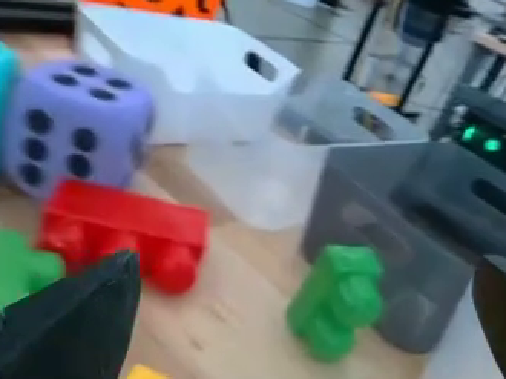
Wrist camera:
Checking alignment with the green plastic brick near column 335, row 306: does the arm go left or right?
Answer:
right
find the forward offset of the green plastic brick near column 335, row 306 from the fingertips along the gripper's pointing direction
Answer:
approximately 14.0 centimetres
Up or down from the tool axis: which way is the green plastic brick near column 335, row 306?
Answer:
down
